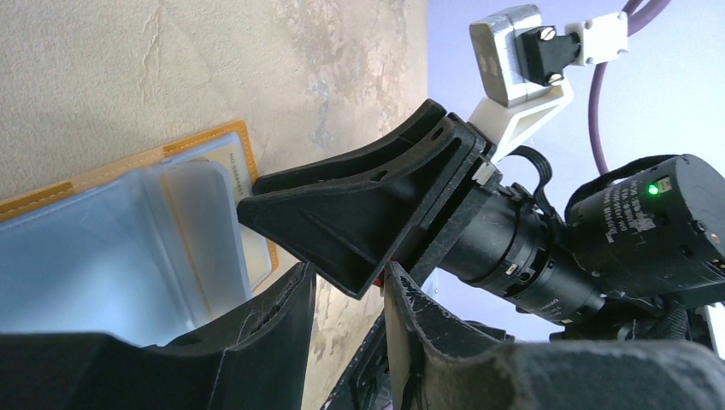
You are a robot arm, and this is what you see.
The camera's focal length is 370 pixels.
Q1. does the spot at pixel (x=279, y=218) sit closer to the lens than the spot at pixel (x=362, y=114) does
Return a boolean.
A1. true

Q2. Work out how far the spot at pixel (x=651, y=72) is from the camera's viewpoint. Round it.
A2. 50 centimeters

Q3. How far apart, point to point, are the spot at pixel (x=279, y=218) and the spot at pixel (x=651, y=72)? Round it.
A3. 57 centimeters

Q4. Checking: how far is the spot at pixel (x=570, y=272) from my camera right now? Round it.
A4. 20 centimeters

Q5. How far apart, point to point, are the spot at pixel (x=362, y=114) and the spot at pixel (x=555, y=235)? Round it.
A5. 24 centimeters

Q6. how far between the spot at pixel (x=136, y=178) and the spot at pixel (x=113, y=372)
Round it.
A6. 15 centimeters

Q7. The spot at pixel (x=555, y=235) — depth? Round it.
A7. 20 centimeters

